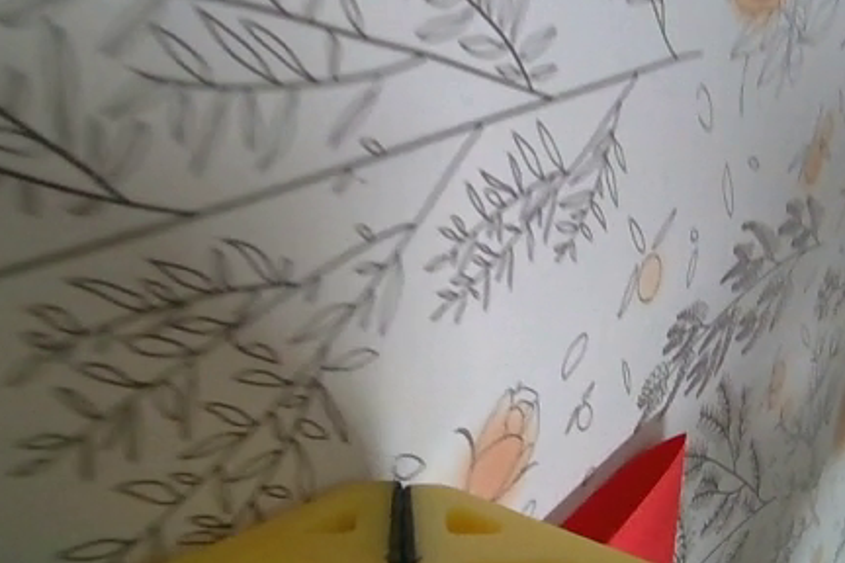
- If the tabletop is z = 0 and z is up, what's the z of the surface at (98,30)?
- 0.0 inches
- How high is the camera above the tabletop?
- 2.4 inches
